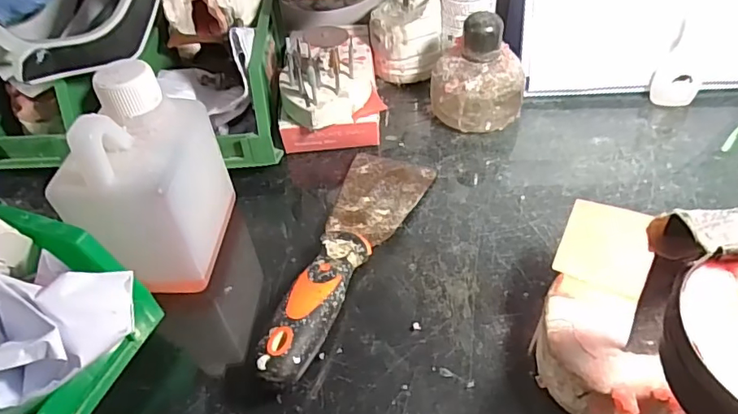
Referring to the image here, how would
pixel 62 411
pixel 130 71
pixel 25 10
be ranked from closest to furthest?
pixel 62 411 < pixel 130 71 < pixel 25 10

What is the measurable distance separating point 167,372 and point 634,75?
0.425 metres

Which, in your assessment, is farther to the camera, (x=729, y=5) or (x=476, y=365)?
(x=729, y=5)

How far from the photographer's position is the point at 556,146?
429mm

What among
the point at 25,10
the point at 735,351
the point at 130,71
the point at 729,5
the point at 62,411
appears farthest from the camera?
the point at 729,5

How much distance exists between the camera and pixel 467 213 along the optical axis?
0.385 m

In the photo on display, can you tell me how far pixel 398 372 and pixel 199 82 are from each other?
0.907 ft

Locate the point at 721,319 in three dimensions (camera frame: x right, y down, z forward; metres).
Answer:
(0.109, 0.035, 0.166)

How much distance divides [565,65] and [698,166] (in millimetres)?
132

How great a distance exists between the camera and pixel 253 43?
401 mm

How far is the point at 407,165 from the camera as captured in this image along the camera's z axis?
42.1cm

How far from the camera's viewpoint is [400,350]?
12.31 inches

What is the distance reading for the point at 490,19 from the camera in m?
0.404

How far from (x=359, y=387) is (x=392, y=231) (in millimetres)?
110

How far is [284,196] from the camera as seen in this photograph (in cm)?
42.0

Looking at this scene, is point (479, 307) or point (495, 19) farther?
point (495, 19)

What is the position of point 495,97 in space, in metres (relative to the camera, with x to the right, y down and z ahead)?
(0.098, -0.085, 0.416)

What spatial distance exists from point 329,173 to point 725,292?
0.304 m

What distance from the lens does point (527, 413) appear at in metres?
0.281

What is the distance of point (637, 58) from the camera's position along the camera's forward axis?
0.447m

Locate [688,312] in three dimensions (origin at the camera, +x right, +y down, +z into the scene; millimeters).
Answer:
(99, 33, 166)

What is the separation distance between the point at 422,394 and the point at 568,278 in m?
0.101
